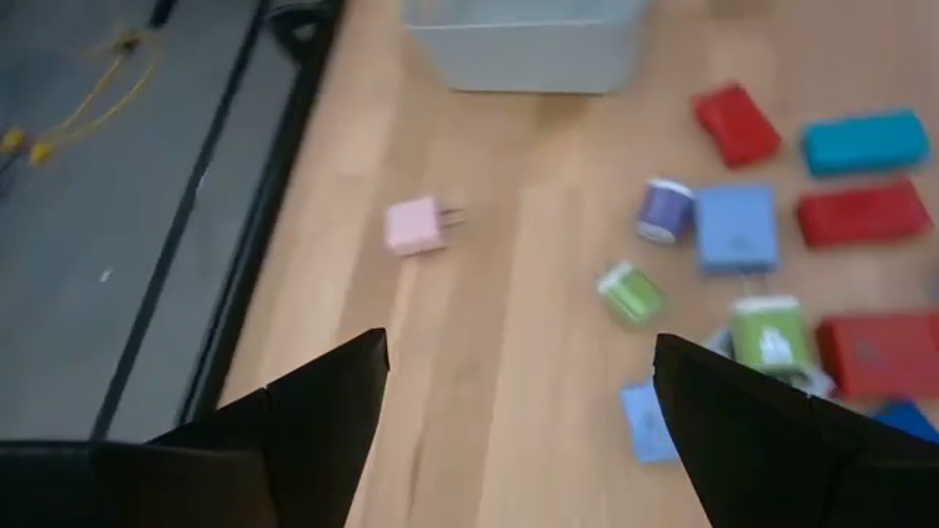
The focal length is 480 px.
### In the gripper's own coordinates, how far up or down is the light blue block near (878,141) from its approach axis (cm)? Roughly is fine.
up by 3 cm

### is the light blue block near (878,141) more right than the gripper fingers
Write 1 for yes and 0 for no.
1

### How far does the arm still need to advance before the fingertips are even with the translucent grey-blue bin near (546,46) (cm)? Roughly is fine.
about 30 cm

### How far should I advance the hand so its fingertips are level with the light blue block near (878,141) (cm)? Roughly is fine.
about 22 cm

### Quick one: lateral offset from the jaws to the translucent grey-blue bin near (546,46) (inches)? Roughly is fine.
right by 2 in

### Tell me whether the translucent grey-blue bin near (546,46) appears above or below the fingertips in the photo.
above

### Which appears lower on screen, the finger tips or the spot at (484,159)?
the finger tips

